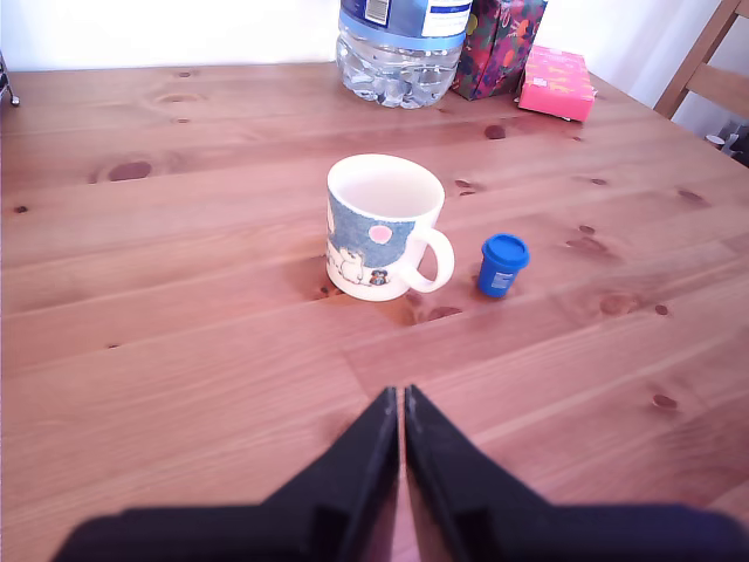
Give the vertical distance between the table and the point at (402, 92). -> 0.8in
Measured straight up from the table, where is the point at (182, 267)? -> 0.0in
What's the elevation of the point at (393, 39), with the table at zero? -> 3.2in
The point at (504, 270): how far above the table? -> 1.3in
